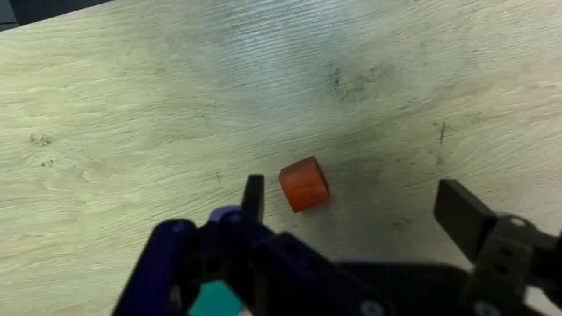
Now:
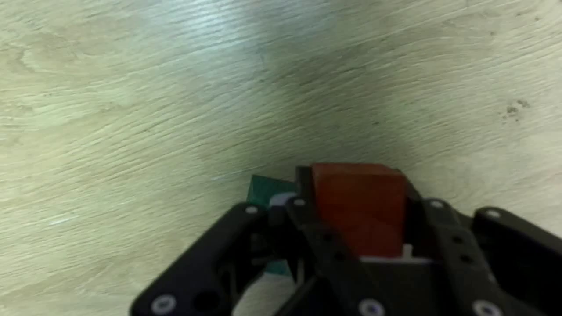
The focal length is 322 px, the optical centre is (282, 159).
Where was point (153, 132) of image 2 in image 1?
[152, 221]
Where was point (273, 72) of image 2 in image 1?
[226, 189]
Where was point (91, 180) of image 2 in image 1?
[114, 246]
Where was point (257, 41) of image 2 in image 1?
[216, 170]
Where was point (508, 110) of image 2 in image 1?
[394, 224]
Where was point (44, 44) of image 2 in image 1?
[94, 167]
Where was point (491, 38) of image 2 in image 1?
[378, 176]
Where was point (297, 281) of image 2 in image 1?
on the gripper
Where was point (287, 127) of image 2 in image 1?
hidden
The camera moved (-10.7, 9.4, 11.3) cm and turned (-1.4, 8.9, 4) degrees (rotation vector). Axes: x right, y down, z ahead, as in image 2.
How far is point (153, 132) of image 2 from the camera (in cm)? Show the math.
Match in image 1: (152, 221)
Lens distortion: small
Without the rotation = (152, 221) rotated by (1.4, -8.9, -4) degrees = (95, 229)
Shift in y = 229 − 132 = 97 px
Pixels from centre = 229 − 159 = 70 px
Depth = (focal length × move down − pixels from centre × move ahead) / shift = (322 × 9.4 − 70 × 11.3) / 97 = (3026.8 − 791) / 97 = 2235.8 / 97 = 23.0 cm
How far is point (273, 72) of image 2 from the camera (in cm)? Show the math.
Match in image 1: (226, 189)
Lens distortion: small
Without the rotation = (226, 189) rotated by (1.4, -8.9, -4) degrees = (175, 188)
Shift in y = 188 − 72 = 116 px
Pixels from centre = 188 − 159 = 29 px
Depth = (focal length × move down − pixels from centre × move ahead) / shift = (322 × 9.4 − 29 × 11.3) / 116 = (3026.8 − 327.7) / 116 = 2699.1 / 116 = 23.3 cm
